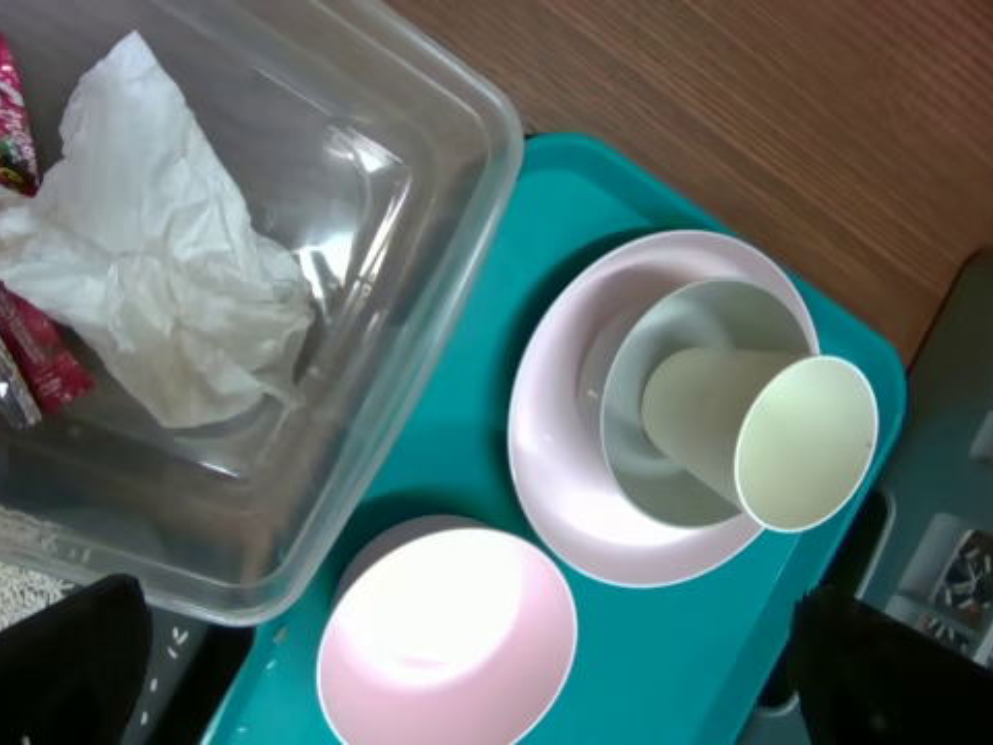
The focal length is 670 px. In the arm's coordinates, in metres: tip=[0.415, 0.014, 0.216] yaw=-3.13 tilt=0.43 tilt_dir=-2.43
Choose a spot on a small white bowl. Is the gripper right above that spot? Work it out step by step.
Small white bowl: pixel (452, 630)
Going straight down, the gripper lands at: (307, 363)
Gap right in the image ≈ 0.064 m
Gap up in the image ≈ -0.138 m
Image right, in the arm's axes = (cos(yaw), sin(yaw)) = (cos(-3.13), sin(-3.13)) = (-1.000, -0.012)
Image up, in the arm's axes = (-sin(yaw), cos(yaw)) = (0.012, -1.000)
Move = gap right × image right + gap up × image up = 0.064 × (-1.000, -0.012) + (-0.138) × (0.012, -1.000) = (-0.066, 0.137) m
New position = tip + move = (0.415, 0.014) + (-0.066, 0.137) = (0.349, 0.151) m
Length of the move = √((-0.066)² + 0.137²) = 0.152 m
Lined up (within 0.02 m)? 0.152 ≥ 0.02, so no
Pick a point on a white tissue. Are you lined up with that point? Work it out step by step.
White tissue: pixel (133, 251)
Going straight down, the gripper lands at: (307, 363)
Gap right in the image ≈ -0.063 m
Gap up in the image ≈ 0.050 m
Image right, in the arm's axes = (cos(yaw), sin(yaw)) = (cos(-3.13), sin(-3.13)) = (-1.000, -0.012)
Image up, in the arm's axes = (-sin(yaw), cos(yaw)) = (0.012, -1.000)
Move = gap right × image right + gap up × image up = -0.063 × (-1.000, -0.012) + 0.050 × (0.012, -1.000) = (0.064, -0.049) m
New position = tip + move = (0.415, 0.014) + (0.064, -0.049) = (0.479, -0.035) m
Length of the move = √(0.064² + (-0.049)²) = 0.081 m
Lined up (within 0.02 m)? 0.081 ≥ 0.02, so no
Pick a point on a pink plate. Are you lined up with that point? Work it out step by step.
Pink plate: pixel (629, 551)
Going straight down, the gripper lands at: (307, 363)
Gap right in the image ≈ 0.165 m
Gap up in the image ≈ -0.109 m
Image right, in the arm's axes = (cos(yaw), sin(yaw)) = (cos(-3.13), sin(-3.13)) = (-1.000, -0.012)
Image up, in the arm's axes = (-sin(yaw), cos(yaw)) = (0.012, -1.000)
Move = gap right × image right + gap up × image up = 0.165 × (-1.000, -0.012) + (-0.109) × (0.012, -1.000) = (-0.166, 0.107) m
New position = tip + move = (0.415, 0.014) + (-0.166, 0.107) = (0.249, 0.121) m
Length of the move = √((-0.166)² + 0.107²) = 0.197 m
Lined up (within 0.02 m)? 0.197 ≥ 0.02, so no
